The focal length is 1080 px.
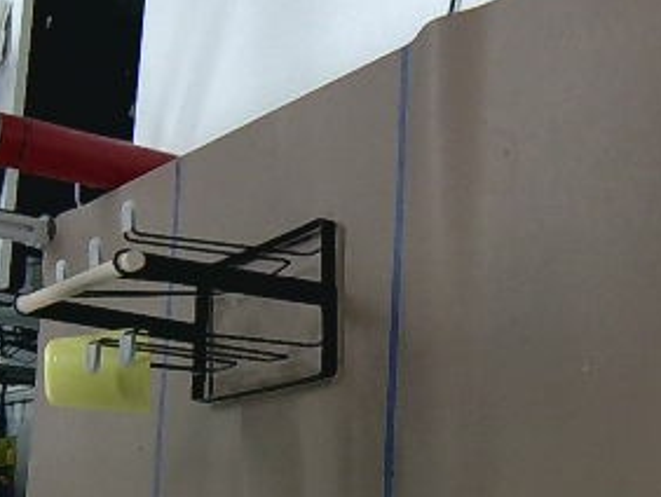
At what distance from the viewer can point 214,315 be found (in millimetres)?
1049

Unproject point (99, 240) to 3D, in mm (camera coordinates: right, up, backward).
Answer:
(-272, 7, -1334)

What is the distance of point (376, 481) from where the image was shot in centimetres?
79.1

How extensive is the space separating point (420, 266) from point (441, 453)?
0.461 feet

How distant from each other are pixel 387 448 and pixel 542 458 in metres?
0.17

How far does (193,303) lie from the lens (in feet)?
3.59

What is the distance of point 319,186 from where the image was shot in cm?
92.7

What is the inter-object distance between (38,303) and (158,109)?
63.5 cm

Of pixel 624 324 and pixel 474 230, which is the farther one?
pixel 474 230

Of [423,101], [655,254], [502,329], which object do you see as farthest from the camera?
[423,101]

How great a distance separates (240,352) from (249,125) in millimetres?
219

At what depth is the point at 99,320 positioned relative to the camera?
99.9cm

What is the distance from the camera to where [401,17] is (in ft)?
3.48

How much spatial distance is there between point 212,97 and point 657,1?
82.9cm

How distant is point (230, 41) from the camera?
53.95 inches

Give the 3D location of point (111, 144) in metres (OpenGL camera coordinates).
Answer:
(-0.268, 0.126, -1.397)

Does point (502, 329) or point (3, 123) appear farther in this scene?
point (3, 123)

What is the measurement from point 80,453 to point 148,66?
57.4 centimetres

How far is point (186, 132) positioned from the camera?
1.44 meters

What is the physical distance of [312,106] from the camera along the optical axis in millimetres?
959

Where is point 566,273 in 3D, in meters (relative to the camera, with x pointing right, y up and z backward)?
(0.145, -0.015, -0.658)

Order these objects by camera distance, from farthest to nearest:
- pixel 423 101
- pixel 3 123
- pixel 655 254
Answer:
pixel 3 123 → pixel 423 101 → pixel 655 254
